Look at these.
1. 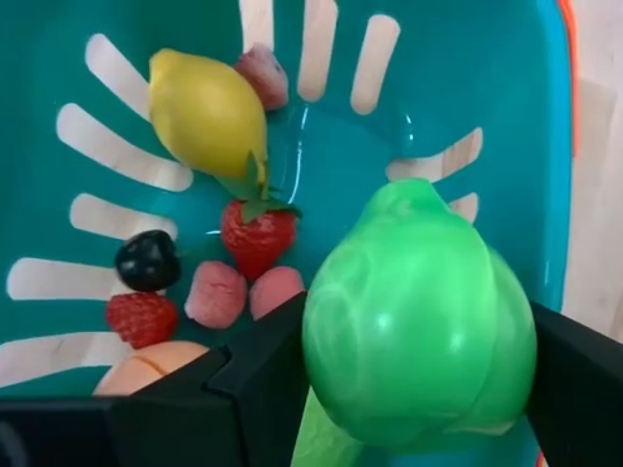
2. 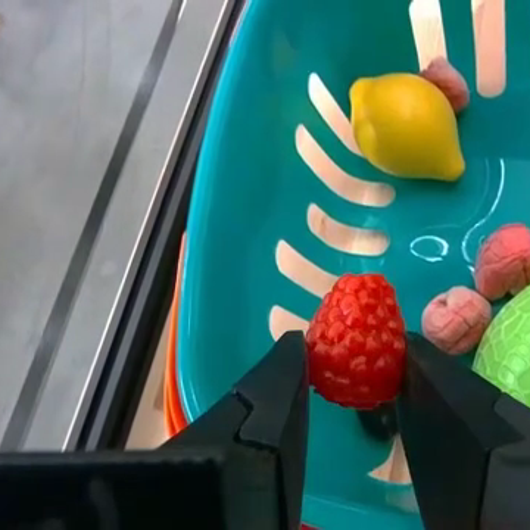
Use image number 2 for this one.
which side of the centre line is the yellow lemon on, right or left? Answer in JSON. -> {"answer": "right"}
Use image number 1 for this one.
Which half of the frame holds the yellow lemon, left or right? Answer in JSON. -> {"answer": "left"}
